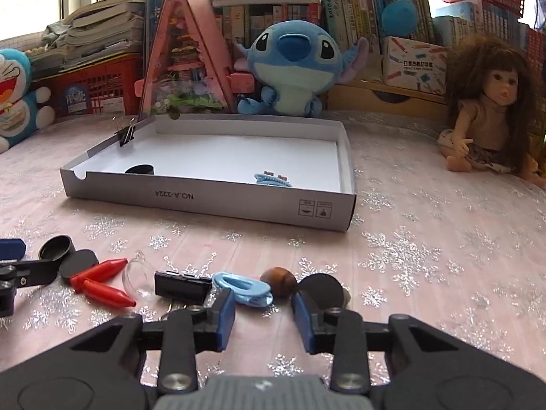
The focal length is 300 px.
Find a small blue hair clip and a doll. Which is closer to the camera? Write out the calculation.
Small blue hair clip: at (249, 291), depth ≈ 17.6 cm
Doll: at (490, 86), depth ≈ 33.2 cm
Comparison: 17.6 < 33.2
Closer: small blue hair clip
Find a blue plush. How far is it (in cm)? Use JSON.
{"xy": [294, 57], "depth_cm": 38.4}
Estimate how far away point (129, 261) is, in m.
0.208
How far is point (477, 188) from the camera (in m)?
0.323
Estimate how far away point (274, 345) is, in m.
0.158
